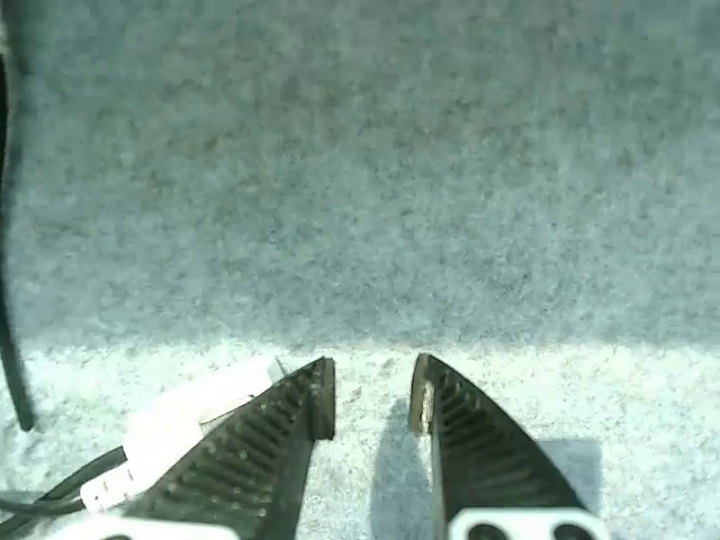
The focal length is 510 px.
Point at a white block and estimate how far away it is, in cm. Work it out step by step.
Location: (186, 422)
Endpoints: (82, 500), (256, 355)
Span in the image = √((256 - 82)² + (500 - 355)²) = 226 px
True span ≈ 8.1 cm
Distance = focal length × true span / span in the image = 510 × 8.1 / 226 = 18.3 cm
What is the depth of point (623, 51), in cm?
16.7
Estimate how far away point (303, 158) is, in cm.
17.0
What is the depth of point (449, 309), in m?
0.177
